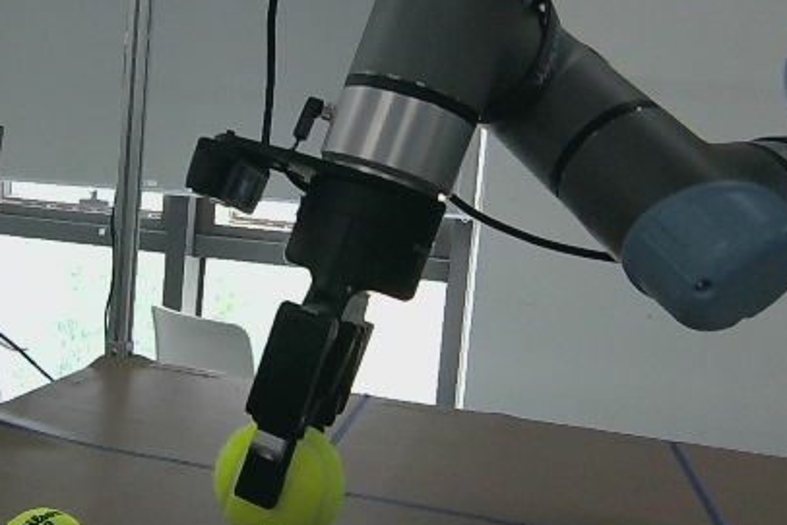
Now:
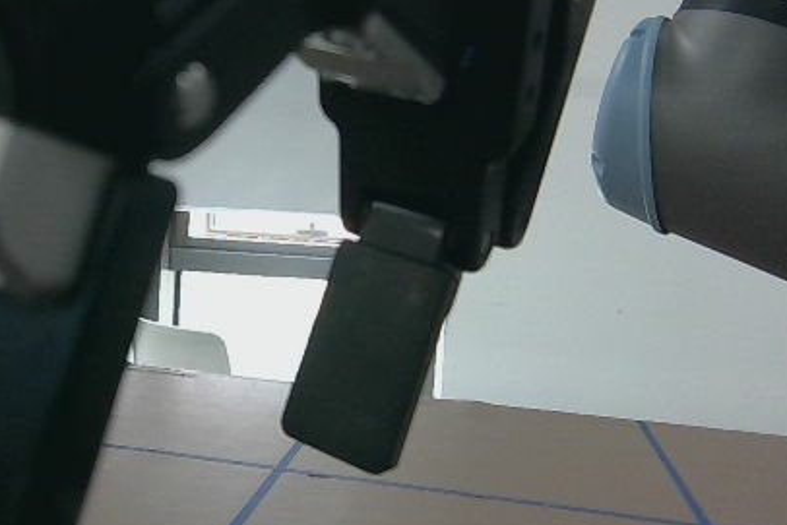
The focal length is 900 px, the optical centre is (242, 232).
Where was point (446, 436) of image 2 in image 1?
[471, 453]
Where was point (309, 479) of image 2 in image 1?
hidden
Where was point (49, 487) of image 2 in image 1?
on the gripper
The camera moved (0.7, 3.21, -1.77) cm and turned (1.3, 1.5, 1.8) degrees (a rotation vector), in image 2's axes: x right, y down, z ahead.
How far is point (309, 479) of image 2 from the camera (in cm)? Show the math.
Same point in image 1: hidden, so can't triangulate
Depth ≈ 88.7 cm
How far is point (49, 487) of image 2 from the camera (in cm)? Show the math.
Same point in image 1: it moves with the camera, so can't triangulate
Depth ≈ 9.9 cm
